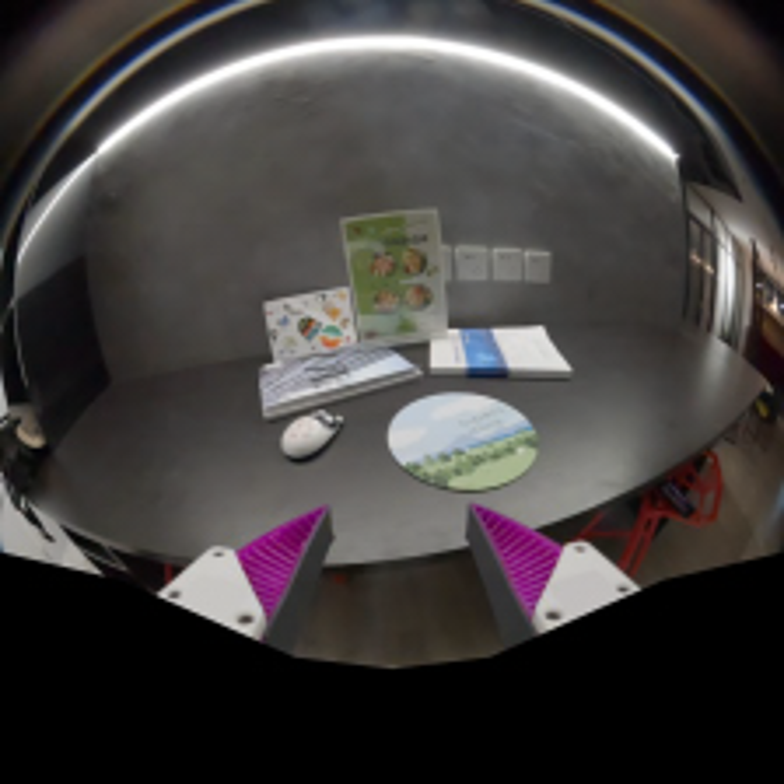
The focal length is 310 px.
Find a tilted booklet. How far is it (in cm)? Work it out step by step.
Location: (330, 376)
Edges: (262, 394), (412, 360)
Size in pixels = sqrt((412 - 262)^2 + (394 - 360)^2) = 154 px
Physical size ≈ 31.1 cm
Depth = focal length * physical size / size in pixels = 310 * 31.1 / 154 = 62.6 cm
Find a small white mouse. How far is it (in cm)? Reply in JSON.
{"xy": [309, 435], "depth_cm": 40.6}
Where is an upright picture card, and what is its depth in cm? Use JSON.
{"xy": [393, 271], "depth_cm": 64.9}
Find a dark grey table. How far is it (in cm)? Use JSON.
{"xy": [211, 449], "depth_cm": 42.6}
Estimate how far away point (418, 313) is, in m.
0.701
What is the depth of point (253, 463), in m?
0.397
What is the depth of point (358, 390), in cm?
54.8
